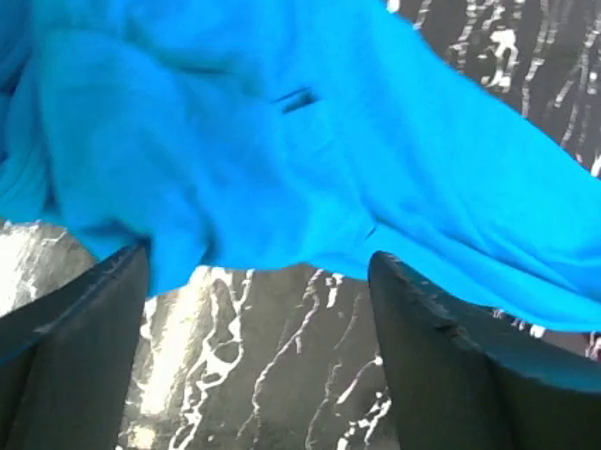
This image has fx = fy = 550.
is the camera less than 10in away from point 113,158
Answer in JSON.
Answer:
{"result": true}
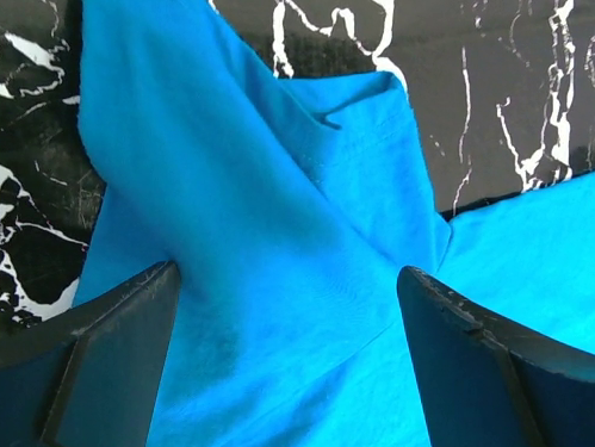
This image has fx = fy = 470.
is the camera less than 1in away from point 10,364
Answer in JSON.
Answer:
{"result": false}
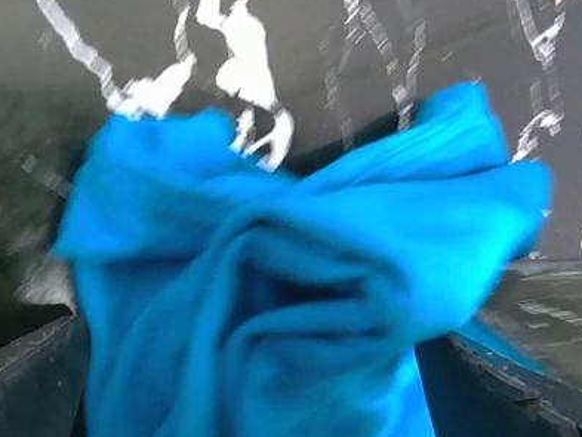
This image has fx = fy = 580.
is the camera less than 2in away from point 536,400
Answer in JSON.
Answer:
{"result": false}
